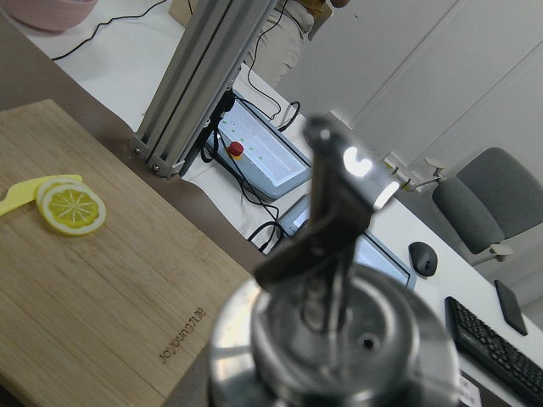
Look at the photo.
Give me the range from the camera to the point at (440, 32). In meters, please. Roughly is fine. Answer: 1.98 m
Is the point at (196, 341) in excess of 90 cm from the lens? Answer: no
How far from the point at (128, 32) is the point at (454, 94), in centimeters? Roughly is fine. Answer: 175 cm
